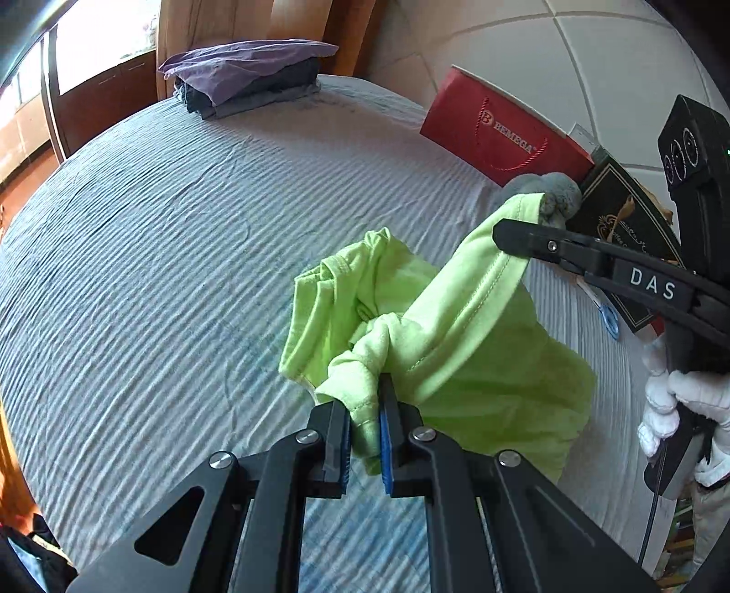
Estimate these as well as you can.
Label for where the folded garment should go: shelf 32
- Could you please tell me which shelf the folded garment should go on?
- Shelf 32.
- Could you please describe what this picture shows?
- A black gripper is holding part of a crumpled lime-green garment on a bed with a striped cover, with a second gripper arm at the right, a pile of folded fabric at the back, and a red bag and a dark box near the wall.
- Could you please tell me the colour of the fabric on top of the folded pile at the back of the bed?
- The fabric on top of the pile is purple.
- Compute the depth difference, the bed at pixel x=160, y=219 minus the lime-green shirt at pixel x=456, y=356.
- The distance from the camera to the bed at pixel x=160, y=219 minus the distance to the lime-green shirt at pixel x=456, y=356 comes out to 0.106 m.
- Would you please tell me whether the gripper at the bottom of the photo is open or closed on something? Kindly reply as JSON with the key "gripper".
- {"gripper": "closed"}
